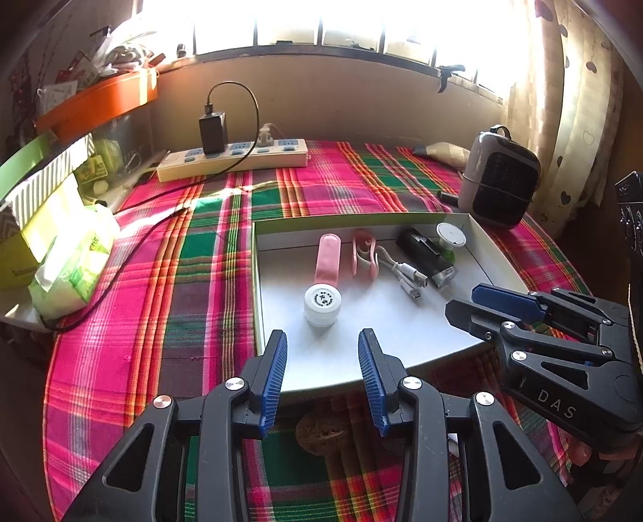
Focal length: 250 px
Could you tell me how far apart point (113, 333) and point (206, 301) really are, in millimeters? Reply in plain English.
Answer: The distance from point (113, 333) to point (206, 301) is 97 mm.
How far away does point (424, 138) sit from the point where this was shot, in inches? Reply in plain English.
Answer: The estimated depth of point (424, 138) from the camera is 20.9 in.
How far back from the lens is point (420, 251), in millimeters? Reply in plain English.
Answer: Along the camera's viewing axis, point (420, 251) is 217 mm out.
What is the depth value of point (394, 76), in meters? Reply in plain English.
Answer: Point (394, 76) sits 0.414 m from the camera.
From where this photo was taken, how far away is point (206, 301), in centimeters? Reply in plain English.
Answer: Point (206, 301) lies at roughly 19.0 cm from the camera.
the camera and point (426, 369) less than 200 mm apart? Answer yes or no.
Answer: Yes.
